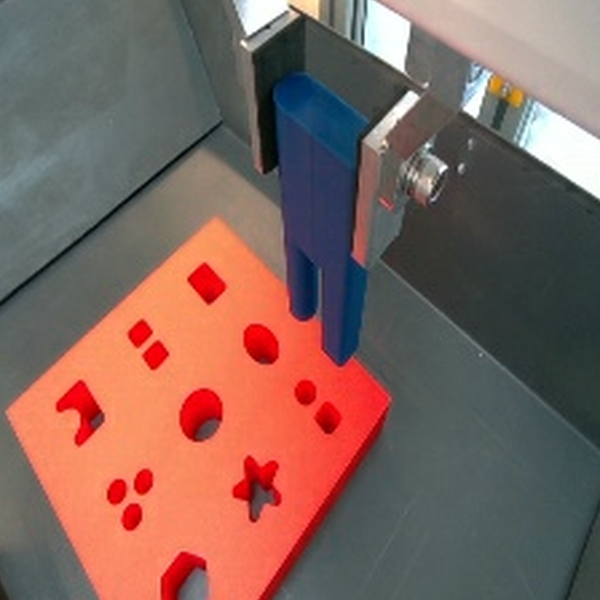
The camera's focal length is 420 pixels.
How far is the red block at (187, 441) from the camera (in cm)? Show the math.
Real span: about 23.0 cm
Edge pixels: (86, 337), (296, 554)
Apparent span = sqrt((296 - 86)^2 + (554 - 337)^2) = 302 px
Distance = focal length * real span / apparent span = 420 * 23.0 / 302 = 32.0 cm
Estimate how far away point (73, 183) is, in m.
0.484
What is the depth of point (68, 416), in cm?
33.9
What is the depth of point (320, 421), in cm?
35.7
